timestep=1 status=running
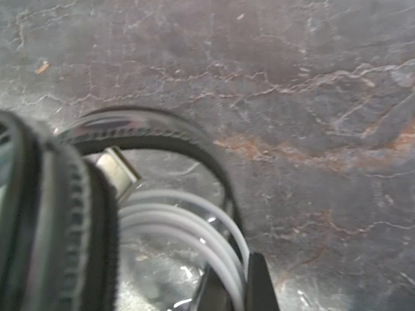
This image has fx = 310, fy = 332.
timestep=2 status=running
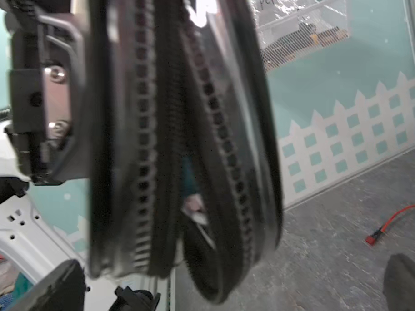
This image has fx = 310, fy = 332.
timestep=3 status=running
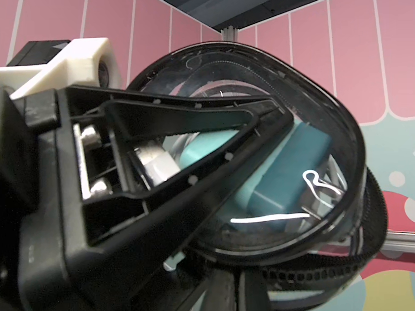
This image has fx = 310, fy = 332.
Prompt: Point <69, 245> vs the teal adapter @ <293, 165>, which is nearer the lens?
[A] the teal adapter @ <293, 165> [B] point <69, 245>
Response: B

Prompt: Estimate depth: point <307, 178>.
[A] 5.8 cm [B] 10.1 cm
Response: B

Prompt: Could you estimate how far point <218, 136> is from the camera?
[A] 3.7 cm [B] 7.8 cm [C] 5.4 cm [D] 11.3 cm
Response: D

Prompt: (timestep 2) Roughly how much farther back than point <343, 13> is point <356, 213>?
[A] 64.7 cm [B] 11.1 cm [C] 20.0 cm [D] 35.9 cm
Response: B

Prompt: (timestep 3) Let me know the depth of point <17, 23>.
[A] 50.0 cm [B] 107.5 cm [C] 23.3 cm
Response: A

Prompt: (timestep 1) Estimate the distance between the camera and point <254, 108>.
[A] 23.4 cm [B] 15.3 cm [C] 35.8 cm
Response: B

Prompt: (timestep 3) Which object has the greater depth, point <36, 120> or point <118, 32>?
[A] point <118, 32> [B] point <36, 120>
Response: A

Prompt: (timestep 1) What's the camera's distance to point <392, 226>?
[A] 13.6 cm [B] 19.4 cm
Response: A

